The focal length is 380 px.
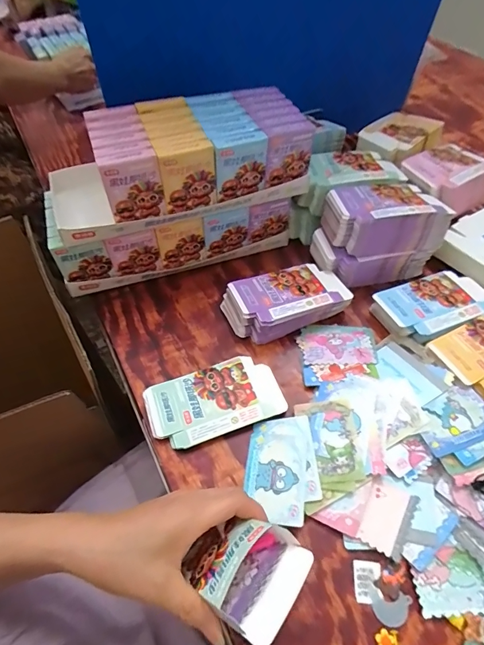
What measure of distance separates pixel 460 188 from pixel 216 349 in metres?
0.418

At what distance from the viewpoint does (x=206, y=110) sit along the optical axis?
0.486 m

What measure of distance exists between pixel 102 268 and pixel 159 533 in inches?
13.78

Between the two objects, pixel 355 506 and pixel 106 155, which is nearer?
pixel 355 506

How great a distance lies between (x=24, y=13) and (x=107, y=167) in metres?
0.950

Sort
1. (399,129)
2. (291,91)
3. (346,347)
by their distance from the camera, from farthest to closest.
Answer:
(291,91) > (399,129) > (346,347)

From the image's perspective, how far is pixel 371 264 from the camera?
516 millimetres

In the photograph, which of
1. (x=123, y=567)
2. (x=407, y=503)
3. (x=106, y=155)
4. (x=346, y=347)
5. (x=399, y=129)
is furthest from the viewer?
(x=399, y=129)

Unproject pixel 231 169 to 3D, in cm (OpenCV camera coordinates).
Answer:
(-1.3, -18.6, 46.0)

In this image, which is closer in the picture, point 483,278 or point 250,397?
point 250,397

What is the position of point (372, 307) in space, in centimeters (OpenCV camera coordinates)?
(18.0, -2.0, 52.2)

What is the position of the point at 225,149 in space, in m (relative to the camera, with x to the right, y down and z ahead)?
(-0.019, -0.200, 0.436)

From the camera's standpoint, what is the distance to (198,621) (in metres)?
0.272

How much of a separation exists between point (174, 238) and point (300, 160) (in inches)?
7.68

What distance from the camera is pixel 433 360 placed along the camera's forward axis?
0.452 m

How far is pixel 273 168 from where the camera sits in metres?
0.486

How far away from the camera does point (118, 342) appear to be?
500 mm

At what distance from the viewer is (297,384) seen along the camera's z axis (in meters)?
0.463

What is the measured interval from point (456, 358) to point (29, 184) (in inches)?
31.43

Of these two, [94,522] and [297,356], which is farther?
[297,356]

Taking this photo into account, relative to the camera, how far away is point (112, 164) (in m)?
0.407

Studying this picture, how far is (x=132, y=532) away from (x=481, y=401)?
1.246ft

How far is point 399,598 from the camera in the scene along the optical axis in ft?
1.100
